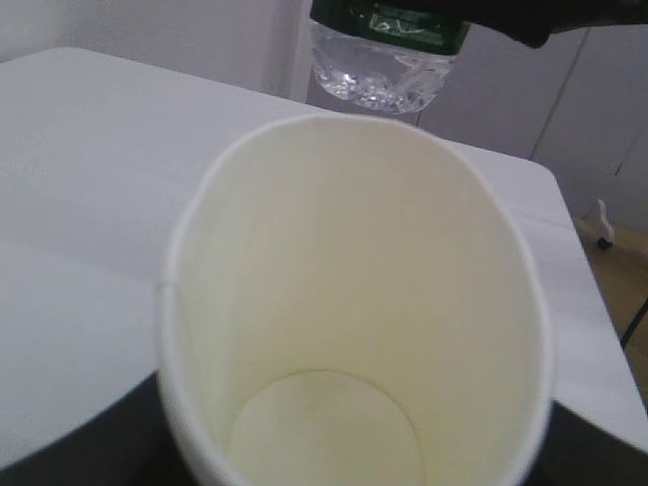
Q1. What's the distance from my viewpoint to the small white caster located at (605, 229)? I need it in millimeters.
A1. approximately 1772 millimetres

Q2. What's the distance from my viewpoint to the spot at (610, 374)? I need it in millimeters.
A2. approximately 284 millimetres

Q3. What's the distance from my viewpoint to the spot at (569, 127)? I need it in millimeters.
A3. approximately 1591 millimetres

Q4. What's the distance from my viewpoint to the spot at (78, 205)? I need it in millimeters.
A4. approximately 330 millimetres

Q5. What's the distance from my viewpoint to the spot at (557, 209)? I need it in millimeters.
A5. approximately 458 millimetres

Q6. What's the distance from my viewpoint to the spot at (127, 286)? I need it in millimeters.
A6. approximately 275 millimetres

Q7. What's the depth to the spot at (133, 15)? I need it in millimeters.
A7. approximately 719 millimetres

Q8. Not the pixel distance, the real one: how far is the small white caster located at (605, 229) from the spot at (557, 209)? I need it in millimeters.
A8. approximately 1529 millimetres

